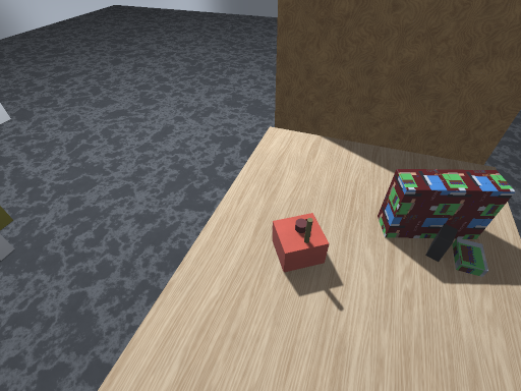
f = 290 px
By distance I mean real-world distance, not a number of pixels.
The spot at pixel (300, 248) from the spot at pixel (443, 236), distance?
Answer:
25.6 cm
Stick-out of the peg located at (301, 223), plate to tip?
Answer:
1.6 cm
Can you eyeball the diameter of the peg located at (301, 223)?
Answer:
2.1 cm
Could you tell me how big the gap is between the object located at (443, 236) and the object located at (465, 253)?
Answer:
1.5 cm
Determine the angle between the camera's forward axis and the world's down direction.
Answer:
46 deg
